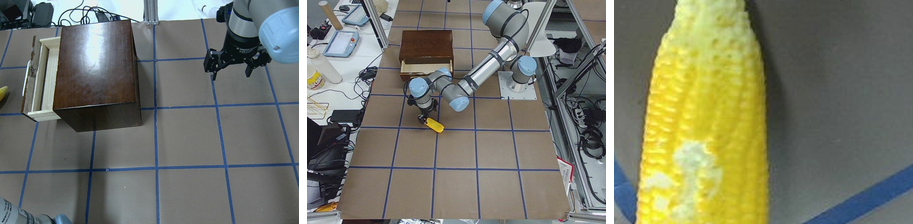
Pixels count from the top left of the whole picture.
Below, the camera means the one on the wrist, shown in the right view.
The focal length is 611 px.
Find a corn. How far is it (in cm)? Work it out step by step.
Location: (703, 215)
Edge pixels: (639, 177), (767, 184)
Size in the image = √((767 - 639)² + (184 - 177)²) = 128 px
Physical size ≈ 4.7 cm
Distance from the camera = focal length × physical size / size in the image = 611 × 4.7 / 128 = 22.4 cm
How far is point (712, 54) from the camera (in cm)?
21.2
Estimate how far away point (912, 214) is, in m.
0.269
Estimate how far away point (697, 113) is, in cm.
21.2
